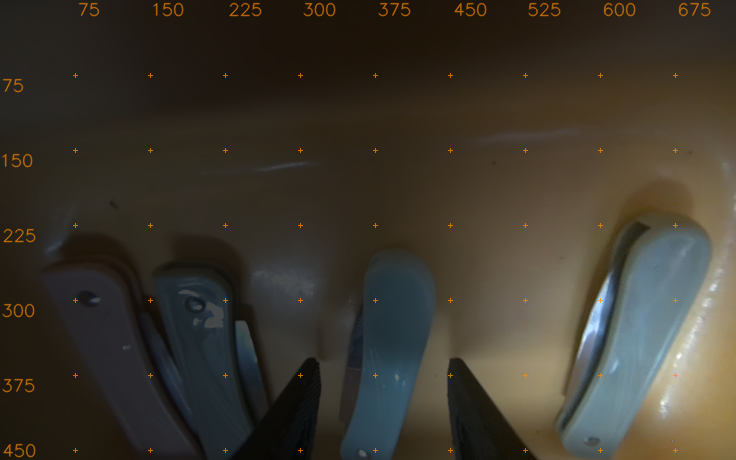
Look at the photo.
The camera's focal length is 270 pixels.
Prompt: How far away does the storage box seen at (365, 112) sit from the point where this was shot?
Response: 7.6 cm

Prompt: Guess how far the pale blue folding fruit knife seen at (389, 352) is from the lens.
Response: 9.1 cm

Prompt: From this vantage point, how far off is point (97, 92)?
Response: 7.8 cm

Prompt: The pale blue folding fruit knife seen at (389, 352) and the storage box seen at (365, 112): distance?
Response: 7.1 cm

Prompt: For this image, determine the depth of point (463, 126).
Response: 7.6 cm

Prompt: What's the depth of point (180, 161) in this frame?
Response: 8.3 cm

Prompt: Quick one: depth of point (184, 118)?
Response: 7.9 cm

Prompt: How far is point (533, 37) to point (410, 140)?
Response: 4.0 cm

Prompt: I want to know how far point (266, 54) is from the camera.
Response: 7.2 cm

